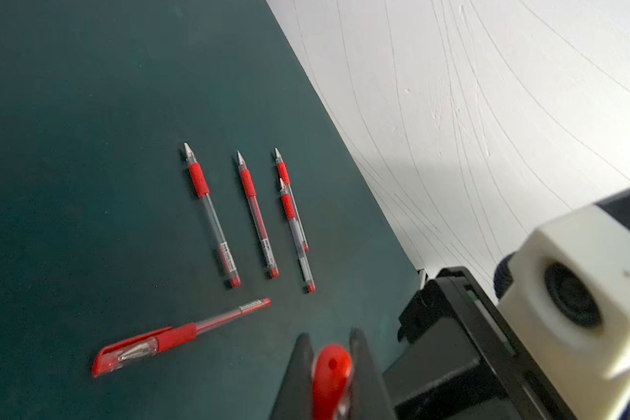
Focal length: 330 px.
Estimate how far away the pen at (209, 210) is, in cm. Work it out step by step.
Actual size ~ 13.3 cm
Endpoints: (185, 143), (236, 285)
Apparent size = sqrt((236 - 185)**2 + (285 - 143)**2) = 151 px
Distance from the camera = focal length * actual size / apparent size = 330 * 13.3 / 151 = 29.1 cm
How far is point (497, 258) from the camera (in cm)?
65.1
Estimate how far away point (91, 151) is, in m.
0.239
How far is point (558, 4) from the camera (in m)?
0.545
